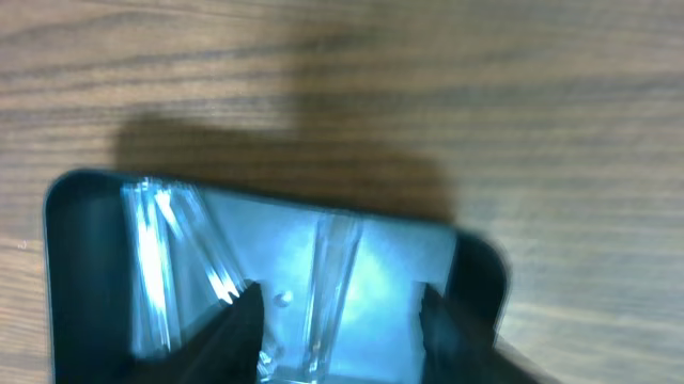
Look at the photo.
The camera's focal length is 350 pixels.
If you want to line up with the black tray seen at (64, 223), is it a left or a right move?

left

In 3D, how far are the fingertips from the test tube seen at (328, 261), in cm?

8.2 cm

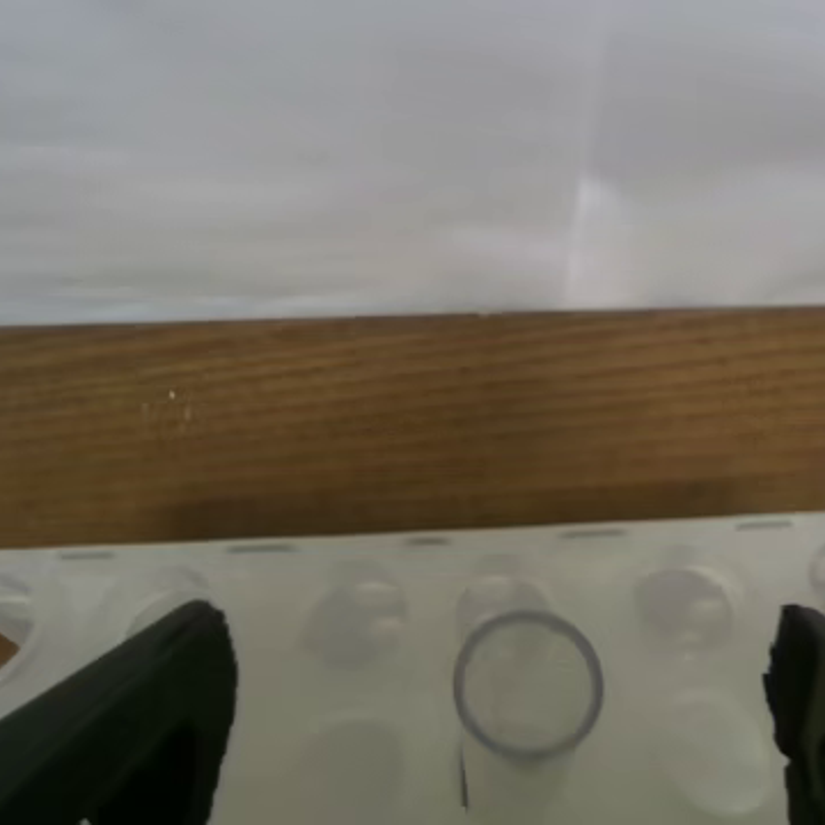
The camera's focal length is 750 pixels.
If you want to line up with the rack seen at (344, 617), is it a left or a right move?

left

